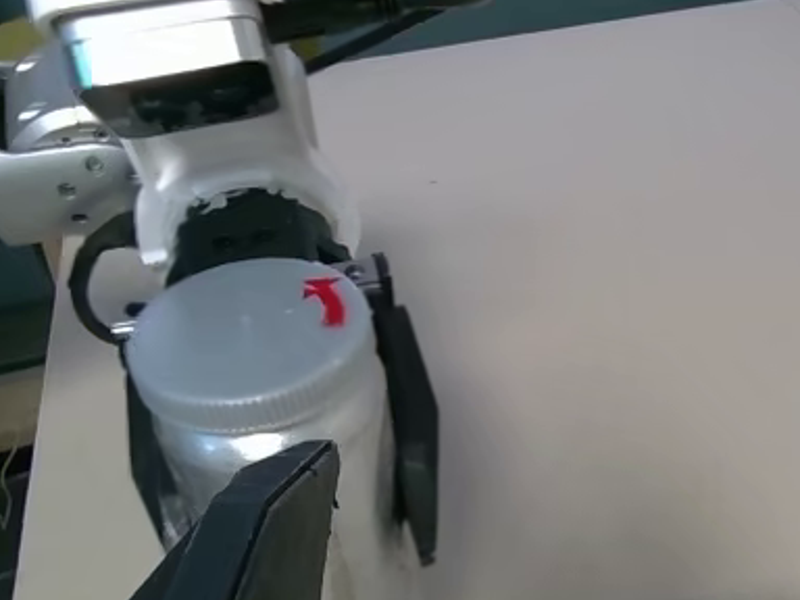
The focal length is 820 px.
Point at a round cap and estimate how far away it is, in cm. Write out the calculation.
Location: (248, 348)
Edges: (130, 371), (372, 323)
Span in pixels = √((372 − 130)² + (371 − 323)²) = 247 px
Actual span ≈ 5.0 cm
Depth = focal length × actual span / span in pixels = 820 × 5.0 / 247 = 16.6 cm
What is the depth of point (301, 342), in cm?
16.7
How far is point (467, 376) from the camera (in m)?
0.409
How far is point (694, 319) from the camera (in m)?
0.427
